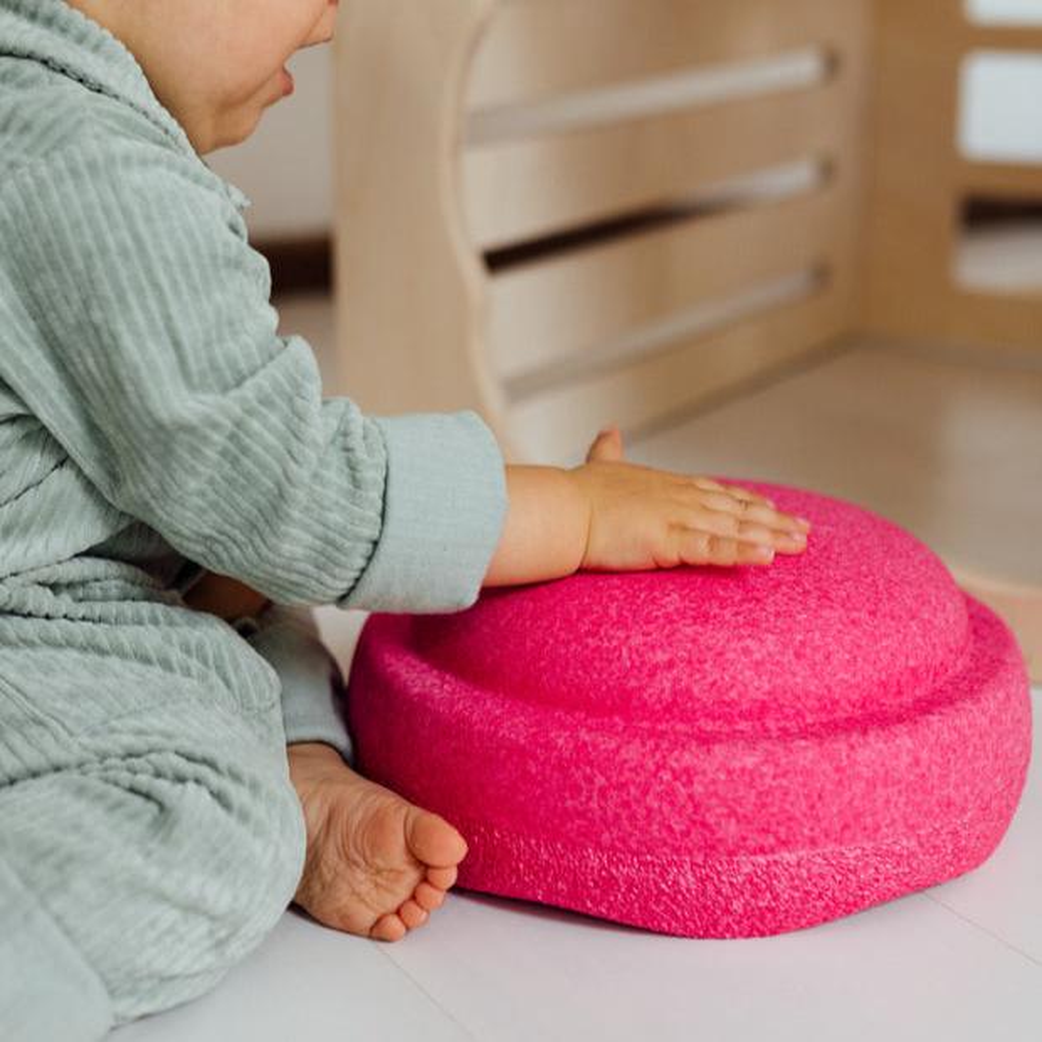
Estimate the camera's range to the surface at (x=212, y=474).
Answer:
approx. 41.2 inches
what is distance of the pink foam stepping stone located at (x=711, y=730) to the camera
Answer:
approx. 42.5 inches
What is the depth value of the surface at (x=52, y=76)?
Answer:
approx. 40.7 inches
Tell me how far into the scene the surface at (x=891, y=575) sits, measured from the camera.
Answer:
approx. 44.7 inches
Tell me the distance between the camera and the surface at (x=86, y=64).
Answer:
approx. 40.7 inches
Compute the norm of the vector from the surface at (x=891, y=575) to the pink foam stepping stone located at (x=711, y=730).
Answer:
approx. 4.5 inches
